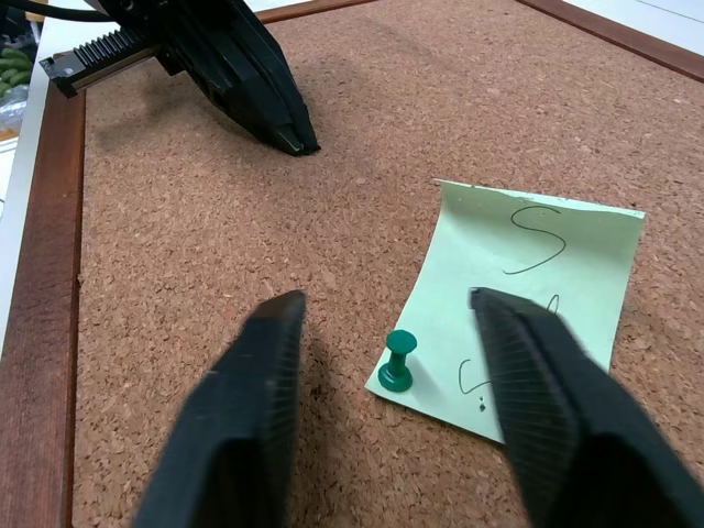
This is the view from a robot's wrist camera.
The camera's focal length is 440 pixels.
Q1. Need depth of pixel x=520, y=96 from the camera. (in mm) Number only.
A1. 188

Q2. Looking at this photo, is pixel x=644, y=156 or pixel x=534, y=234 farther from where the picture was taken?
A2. pixel x=644, y=156

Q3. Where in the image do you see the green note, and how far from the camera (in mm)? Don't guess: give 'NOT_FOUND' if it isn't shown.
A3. x=526, y=240, 114 mm

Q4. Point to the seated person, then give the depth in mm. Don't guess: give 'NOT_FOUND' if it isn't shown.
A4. NOT_FOUND

